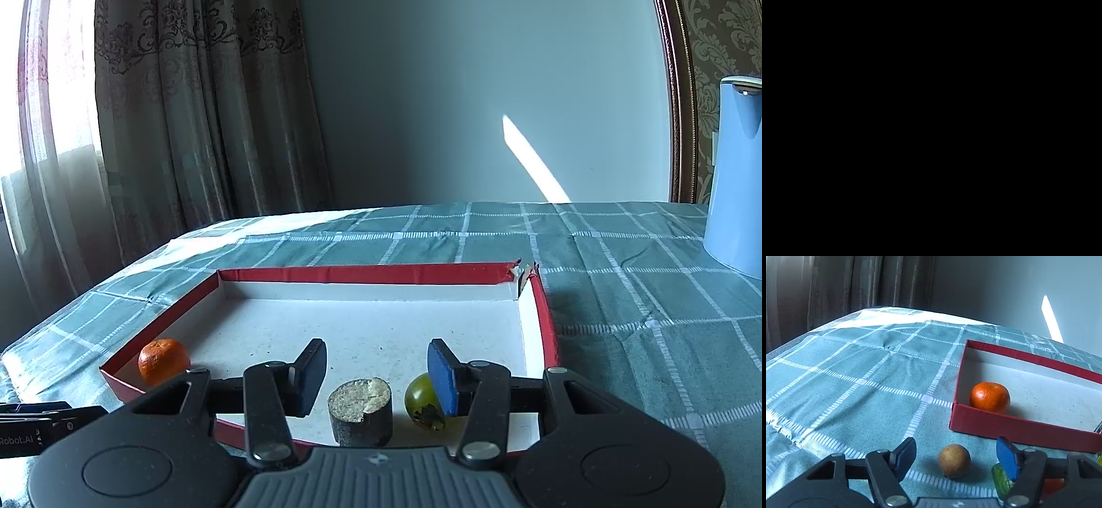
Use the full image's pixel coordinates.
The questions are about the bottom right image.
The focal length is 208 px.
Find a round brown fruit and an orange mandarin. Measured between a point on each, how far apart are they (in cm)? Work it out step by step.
Round brown fruit: pixel (954, 460), depth: about 14.7 cm
Orange mandarin: pixel (989, 397), depth: about 20.9 cm
Offset across the image: about 5.6 cm
Depth offset = 20.9 - 14.7 = 6.2 cm
Distance = sqrt(offset across the image^2 + depth offset^2) = sqrt(5.6^2 + 6.2^2) = 8.4 cm
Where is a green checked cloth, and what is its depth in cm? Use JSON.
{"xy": [838, 387], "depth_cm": 22.4}
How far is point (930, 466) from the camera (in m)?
0.16
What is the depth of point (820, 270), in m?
0.56
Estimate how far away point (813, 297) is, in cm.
56.7
